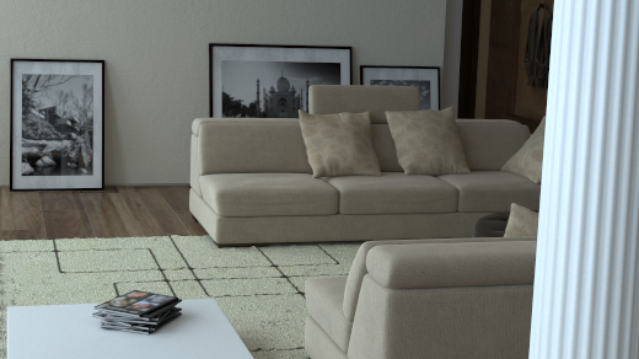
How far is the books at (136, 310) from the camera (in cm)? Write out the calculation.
Endpoints: (95, 306), (180, 310)
Physical size ≈ 35.4 cm
Size in the image = √((180 - 95)² + (310 - 306)²) = 85 px
Focal length ≈ 1090 px
Distance from the camera = focal length × physical size / size in the image = 1090 × 35.4 / 85 = 454.0 cm
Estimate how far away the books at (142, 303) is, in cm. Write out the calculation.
Endpoints: (94, 314), (179, 299)
Physical size ≈ 36.2 cm
Size in the image = √((179 - 94)² + (314 - 299)²) = 86 px
Distance from the camera = focal length × physical size / size in the image = 1090 × 36.2 / 86 = 458.8 cm
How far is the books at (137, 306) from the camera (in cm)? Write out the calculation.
Endpoints: (97, 306), (167, 306)
Physical size ≈ 29.3 cm
Size in the image = 167 - 97 = 70 px
Distance from the camera = focal length × physical size / size in the image = 1090 × 29.3 / 70 = 456.2 cm
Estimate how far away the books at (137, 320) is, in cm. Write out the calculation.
Endpoints: (102, 321), (181, 313)
Physical size ≈ 33.0 cm
Size in the image = √((181 - 102)² + (321 - 313)²) = 79 px
Distance from the camera = focal length × physical size / size in the image = 1090 × 33.0 / 79 = 455.3 cm
